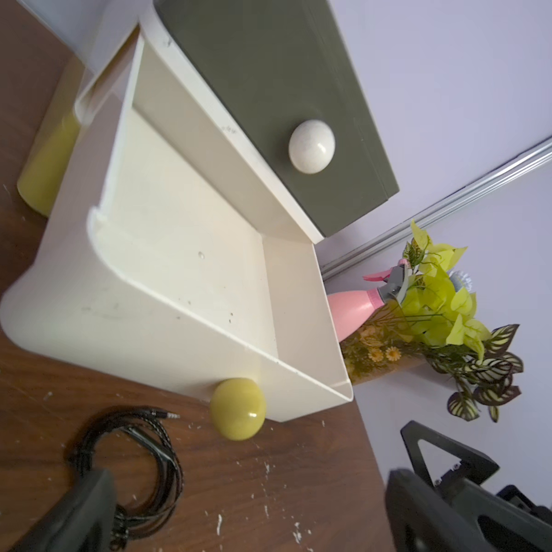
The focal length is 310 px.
I'd like the distance from the camera to the olive-grey drawer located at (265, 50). In cm, please. Number only.
16.5
how much do we translate the arm in the plane perpendicular to the gripper's axis to target the olive-grey drawer
In cm, please.
right by 0.4, up by 12.4
